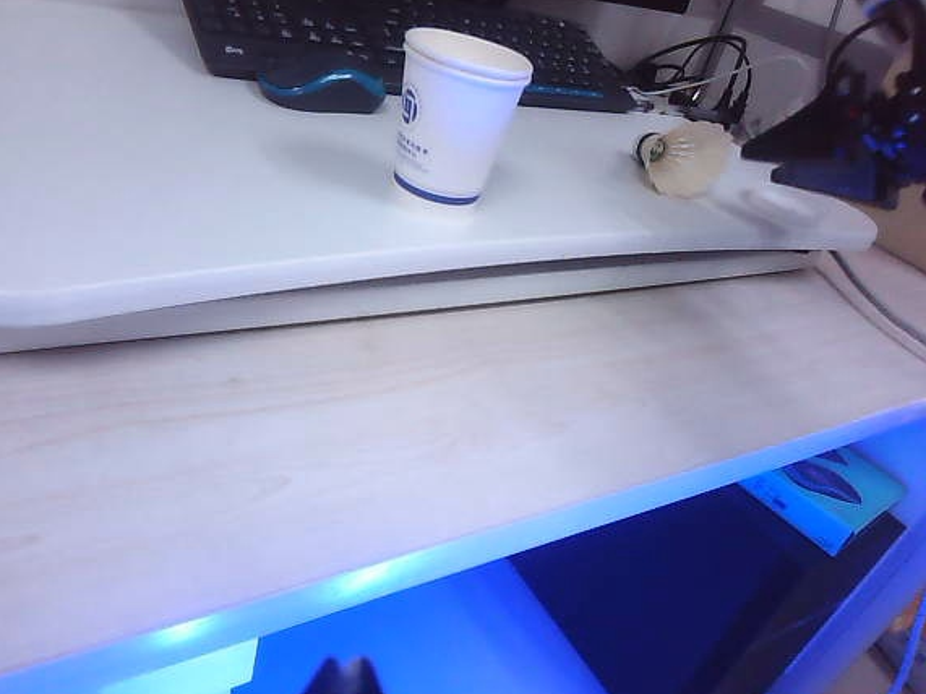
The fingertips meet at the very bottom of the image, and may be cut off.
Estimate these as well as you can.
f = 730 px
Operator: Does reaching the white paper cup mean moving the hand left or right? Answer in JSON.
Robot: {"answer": "right"}
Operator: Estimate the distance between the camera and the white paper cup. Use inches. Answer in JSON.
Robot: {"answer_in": 15.3}
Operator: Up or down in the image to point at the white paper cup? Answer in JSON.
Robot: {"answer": "up"}
